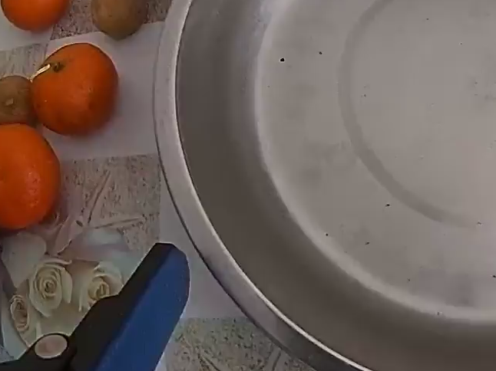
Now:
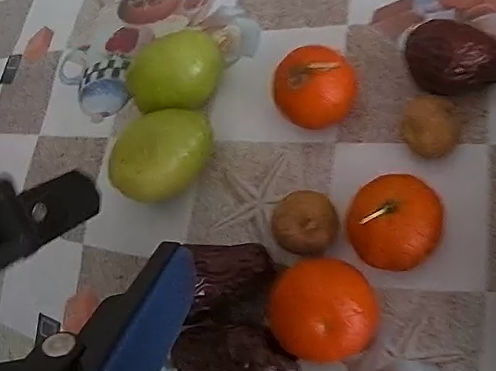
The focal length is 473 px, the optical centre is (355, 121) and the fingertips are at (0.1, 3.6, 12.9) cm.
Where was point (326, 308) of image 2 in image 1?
out of view
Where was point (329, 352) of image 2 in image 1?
[12, 210]
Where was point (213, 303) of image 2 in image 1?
out of view
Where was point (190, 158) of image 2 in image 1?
out of view
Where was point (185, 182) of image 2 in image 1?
out of view
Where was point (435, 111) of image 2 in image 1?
out of view
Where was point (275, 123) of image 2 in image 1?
[10, 34]
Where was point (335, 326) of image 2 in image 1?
[10, 178]
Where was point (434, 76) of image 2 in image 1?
out of view
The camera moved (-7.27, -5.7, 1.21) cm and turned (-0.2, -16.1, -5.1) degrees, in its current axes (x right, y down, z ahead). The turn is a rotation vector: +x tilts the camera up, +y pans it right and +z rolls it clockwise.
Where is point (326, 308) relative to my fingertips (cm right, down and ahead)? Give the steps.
Same point in image 1: out of view, so can't triangulate
Depth ≈ 14.6 cm
Right of the camera ≈ -1.0 cm
Down from the camera ≈ 6.1 cm
Offset = (right, down, depth) − fingertips = (-1.0, 6.1, 14.6) − (0.1, 3.6, 12.9) = (-1.1, 2.5, 1.7) cm
If I closed now, would that point be between the fingertips? no
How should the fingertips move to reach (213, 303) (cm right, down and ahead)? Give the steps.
Same point in image 1: out of view, so can't triangulate
Depth ≈ 16.6 cm
Right of the camera ≈ -5.4 cm
Down from the camera ≈ 7.0 cm
Offset = (right, down, depth) − fingertips = (-5.4, 7.0, 16.6) − (0.1, 3.6, 12.9) = (-5.5, 3.4, 3.7) cm
If I closed now, would that point be between the fingertips? no
